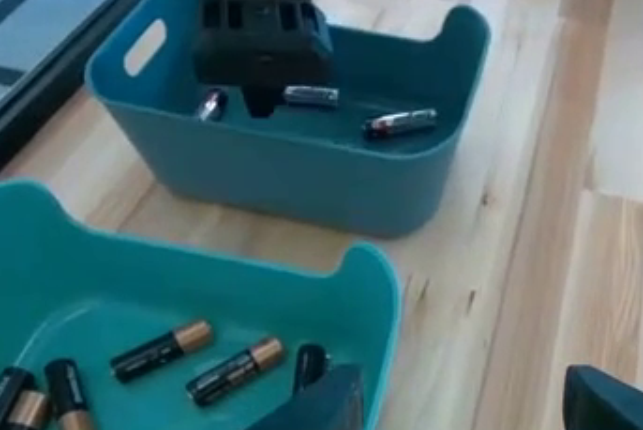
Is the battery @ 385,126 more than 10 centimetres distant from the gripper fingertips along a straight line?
yes
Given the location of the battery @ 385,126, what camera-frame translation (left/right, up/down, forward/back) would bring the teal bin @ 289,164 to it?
right by 4.5 centimetres, then up by 4.3 centimetres, then forward by 8.8 centimetres
